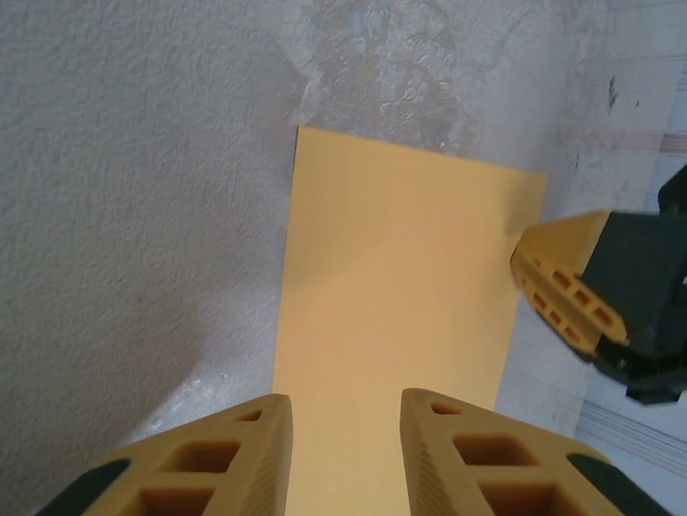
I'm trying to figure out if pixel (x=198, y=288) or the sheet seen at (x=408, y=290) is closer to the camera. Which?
Pixel (x=198, y=288)
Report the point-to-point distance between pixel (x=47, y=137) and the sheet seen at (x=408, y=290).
4.8in
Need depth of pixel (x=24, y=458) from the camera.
2.9in
